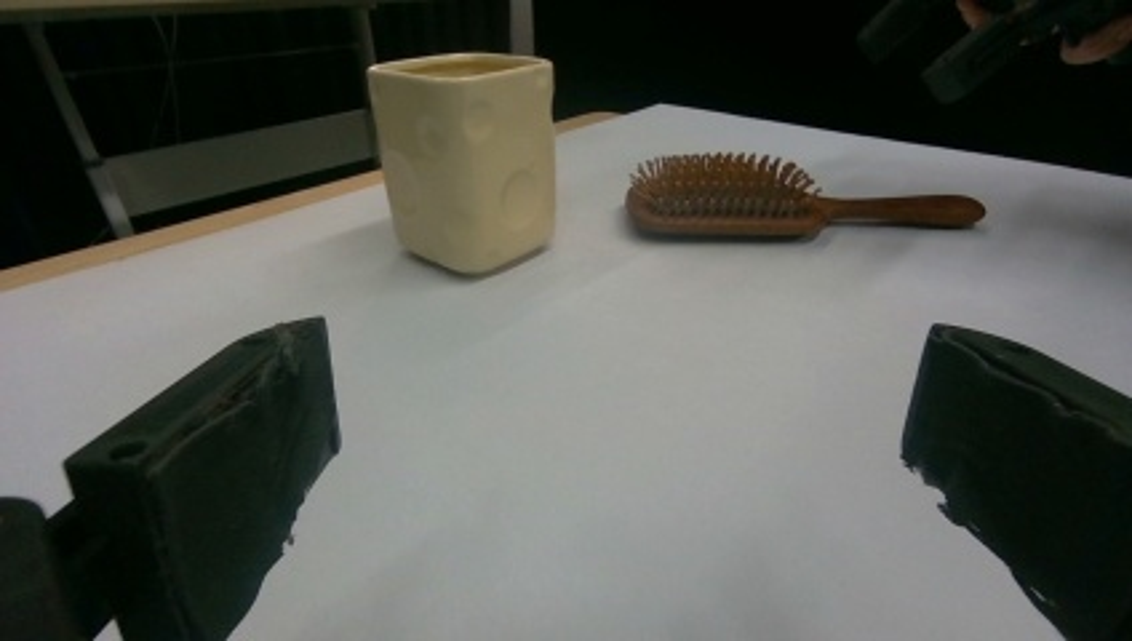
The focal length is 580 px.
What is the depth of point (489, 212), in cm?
31.6
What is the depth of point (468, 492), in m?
0.202
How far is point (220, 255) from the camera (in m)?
0.372
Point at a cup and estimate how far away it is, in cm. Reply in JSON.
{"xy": [463, 158], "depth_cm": 29.5}
